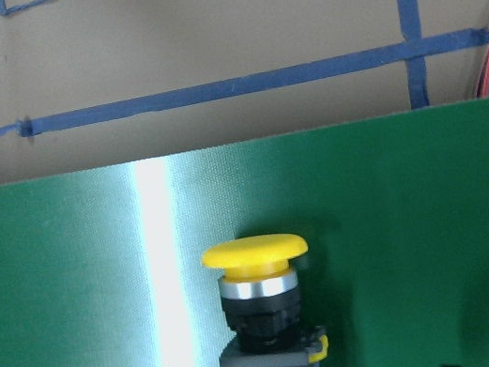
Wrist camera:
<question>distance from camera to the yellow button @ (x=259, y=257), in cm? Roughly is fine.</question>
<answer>Roughly 15 cm</answer>
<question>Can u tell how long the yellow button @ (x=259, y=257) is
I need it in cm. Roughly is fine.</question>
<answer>Roughly 4 cm</answer>
